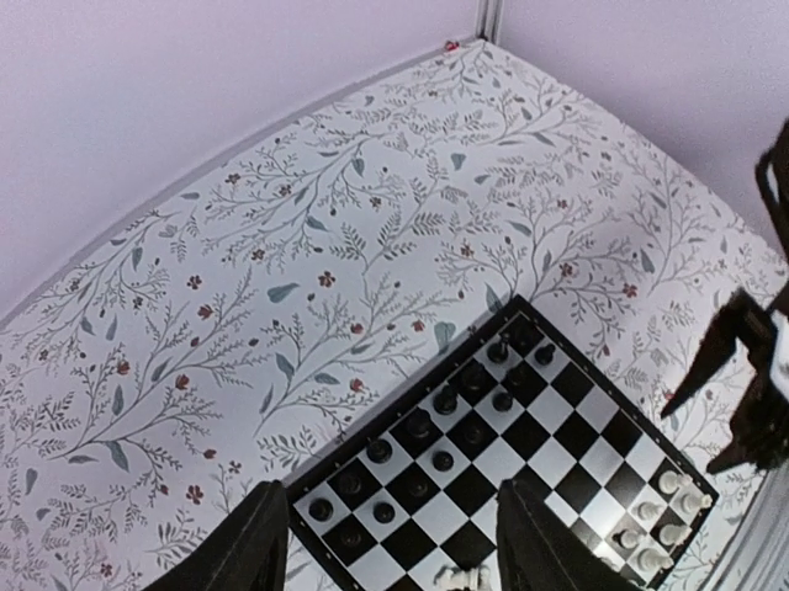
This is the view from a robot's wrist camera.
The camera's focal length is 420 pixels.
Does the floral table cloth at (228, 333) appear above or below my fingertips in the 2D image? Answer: Above.
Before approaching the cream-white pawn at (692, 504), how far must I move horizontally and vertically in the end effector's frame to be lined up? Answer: Right: 10.3 in, down: 7.7 in.
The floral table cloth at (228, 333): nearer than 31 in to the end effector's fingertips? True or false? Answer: True.
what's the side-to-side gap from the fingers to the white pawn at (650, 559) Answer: Right: 8.3 in.
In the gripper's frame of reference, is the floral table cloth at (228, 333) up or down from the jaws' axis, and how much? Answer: Down: 4.4 in.
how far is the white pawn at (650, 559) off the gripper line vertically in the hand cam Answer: Down: 8.6 in.
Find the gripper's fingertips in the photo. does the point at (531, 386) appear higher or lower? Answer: Higher.
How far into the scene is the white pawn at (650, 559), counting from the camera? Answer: Approx. 9.8 in.
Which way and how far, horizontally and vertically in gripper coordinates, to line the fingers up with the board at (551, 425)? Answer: Right: 5.1 in, down: 5.9 in.
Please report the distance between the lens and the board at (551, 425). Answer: Approx. 12.4 in.
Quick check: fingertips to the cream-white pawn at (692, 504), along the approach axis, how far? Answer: Approx. 4.0 in.
